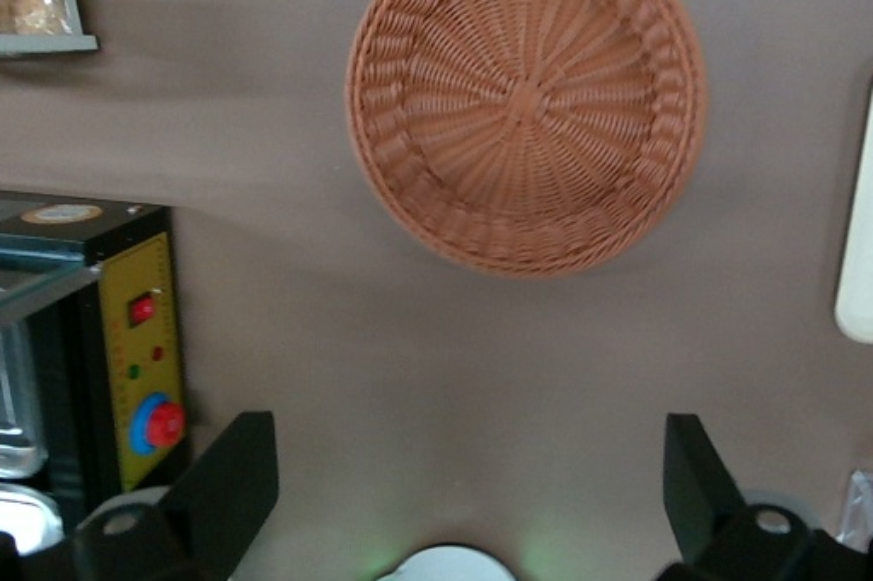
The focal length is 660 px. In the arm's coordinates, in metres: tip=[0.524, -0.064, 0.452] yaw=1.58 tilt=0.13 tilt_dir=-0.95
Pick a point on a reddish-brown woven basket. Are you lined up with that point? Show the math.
Reddish-brown woven basket: pixel (526, 91)
Going straight down, the gripper lands at: (559, 154)
Error right in the picture ≈ -0.029 m
Error up in the picture ≈ 0.055 m
Picture right, in the arm's axes = (cos(yaw), sin(yaw)) = (cos(1.58), sin(1.58)) = (-0.009, 1.000)
Picture up, in the arm's axes = (-sin(yaw), cos(yaw)) = (-1.000, -0.009)
Move = error right × picture right + error up × picture up = -0.029 × (-0.009, 1.000) + 0.055 × (-1.000, -0.009) = (-0.055, -0.029) m
Goal = tip + move = (0.524, -0.064) + (-0.055, -0.029) = (0.469, -0.093) m
Distance to move = √((-0.055)² + (-0.029)²) = 0.062 m
Lined up (within 0.02 m)? 0.062 ≥ 0.02, so no
